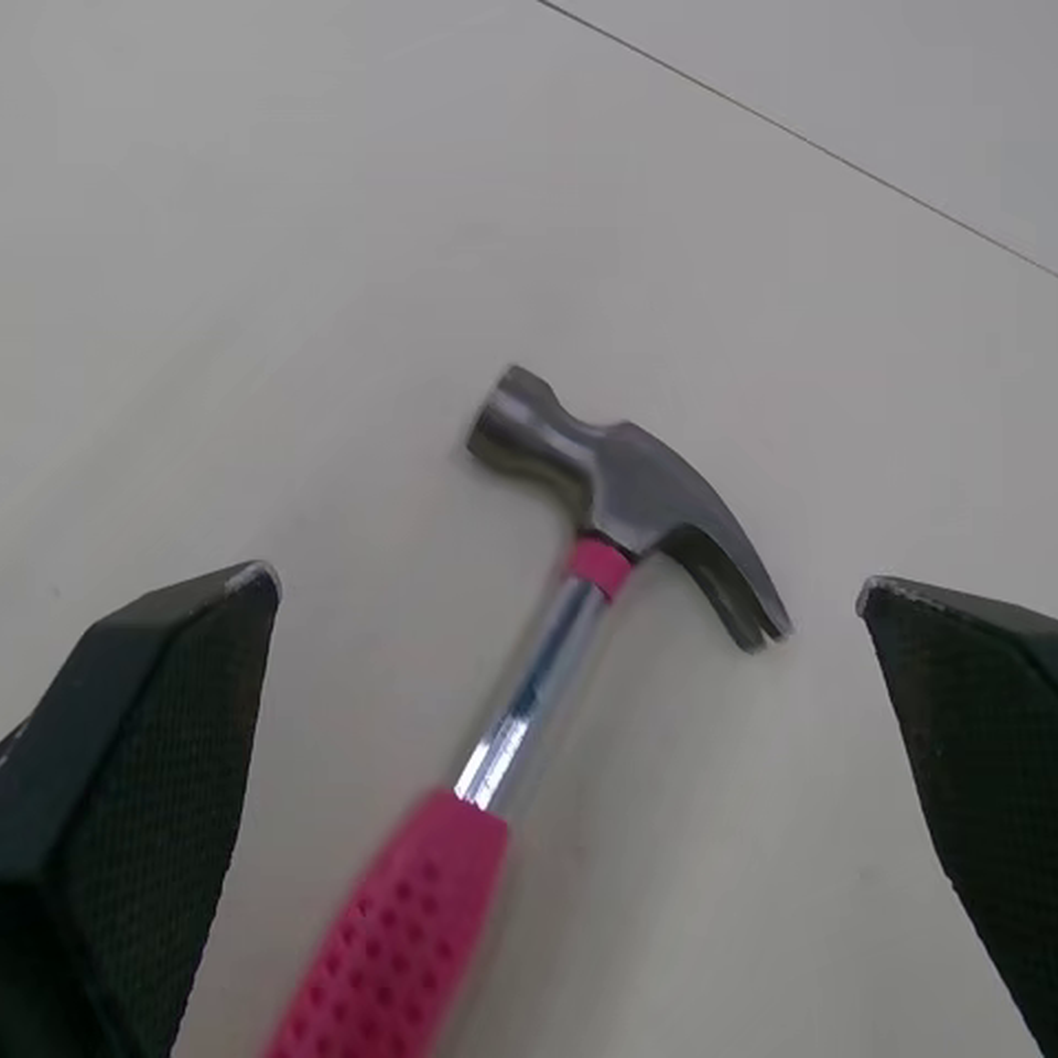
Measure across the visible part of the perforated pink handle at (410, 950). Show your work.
Real size: about 2.0 cm
Endpoints: (340, 915), (462, 976)
Size in the image = sqrt((462 - 340)^2 + (976 - 915)^2) = 136 px
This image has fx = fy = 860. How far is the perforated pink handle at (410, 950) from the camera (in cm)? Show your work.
Distance from the camera = focal length * real size / size in the image = 860 * 2.0 / 136 = 12.6 cm
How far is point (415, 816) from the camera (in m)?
0.14
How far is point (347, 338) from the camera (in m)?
0.17
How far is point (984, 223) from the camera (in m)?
0.22
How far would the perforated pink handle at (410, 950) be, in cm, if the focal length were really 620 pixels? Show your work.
Distance from the camera = focal length * real size / size in the image = 620 * 2.0 / 136 = 9.1 cm
